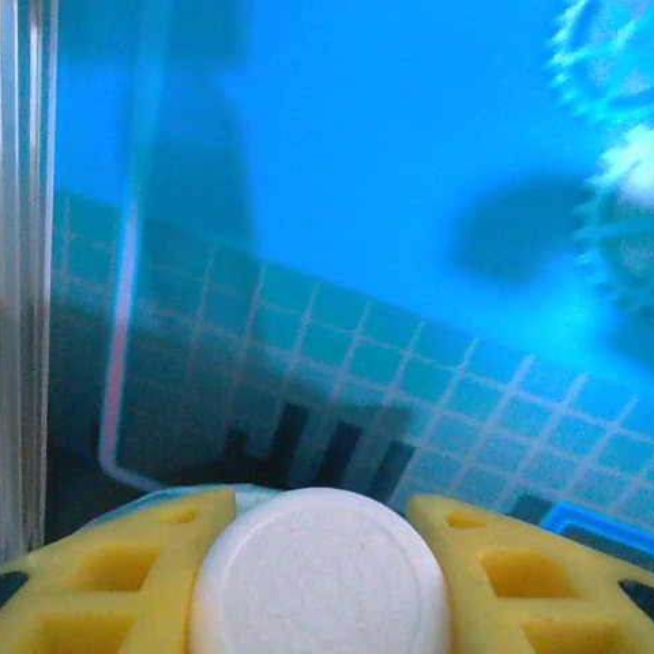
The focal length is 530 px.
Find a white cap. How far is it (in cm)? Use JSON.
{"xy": [319, 571], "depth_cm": 6.7}
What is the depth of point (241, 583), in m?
0.065
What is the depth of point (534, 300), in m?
0.333
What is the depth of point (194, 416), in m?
0.435
